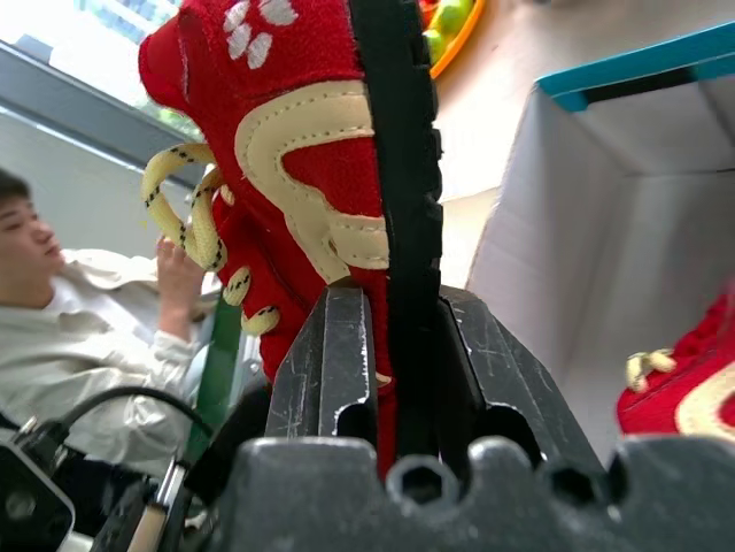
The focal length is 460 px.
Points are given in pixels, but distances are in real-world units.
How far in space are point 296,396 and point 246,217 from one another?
0.066 meters

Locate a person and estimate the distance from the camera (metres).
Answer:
[69, 334], 0.835 metres

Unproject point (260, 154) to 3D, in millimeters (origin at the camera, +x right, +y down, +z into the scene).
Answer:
(-18, -21, 80)

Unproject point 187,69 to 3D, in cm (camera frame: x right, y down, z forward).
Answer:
(-3.2, -3.7, 8.1)

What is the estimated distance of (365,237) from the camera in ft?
0.251

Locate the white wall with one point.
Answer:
(86, 190)

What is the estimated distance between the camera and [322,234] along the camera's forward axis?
8.9cm

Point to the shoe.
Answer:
(288, 151)

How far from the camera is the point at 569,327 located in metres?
0.229

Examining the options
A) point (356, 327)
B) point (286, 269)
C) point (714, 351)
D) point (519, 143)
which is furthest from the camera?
point (519, 143)

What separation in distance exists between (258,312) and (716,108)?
183 mm

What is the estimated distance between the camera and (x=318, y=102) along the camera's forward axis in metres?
0.071

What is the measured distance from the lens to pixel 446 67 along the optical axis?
44.6 centimetres

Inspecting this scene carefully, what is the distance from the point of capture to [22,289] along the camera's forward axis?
824 millimetres

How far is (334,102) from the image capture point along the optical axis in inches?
2.77

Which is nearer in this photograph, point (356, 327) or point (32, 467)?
point (356, 327)

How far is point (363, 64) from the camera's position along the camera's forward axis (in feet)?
0.222

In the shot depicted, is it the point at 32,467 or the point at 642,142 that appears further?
the point at 642,142

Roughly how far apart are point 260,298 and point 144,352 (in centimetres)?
85.5
